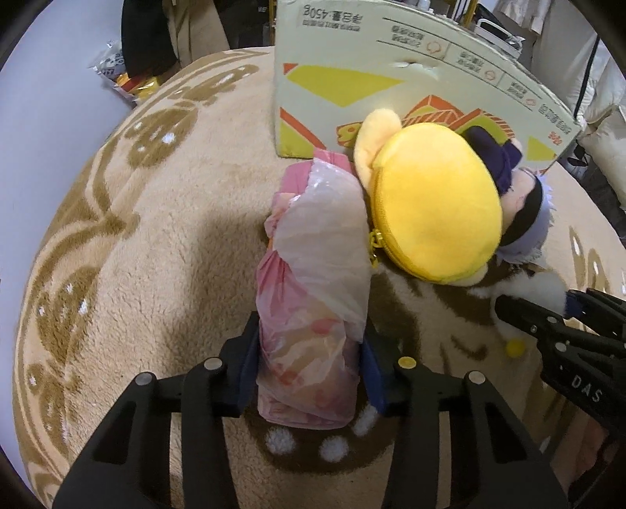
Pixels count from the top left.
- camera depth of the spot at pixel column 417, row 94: 10 cm
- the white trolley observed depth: can't see any white trolley
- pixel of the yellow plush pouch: column 434, row 204
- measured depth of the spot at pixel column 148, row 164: 16 cm
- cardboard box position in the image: column 391, row 86
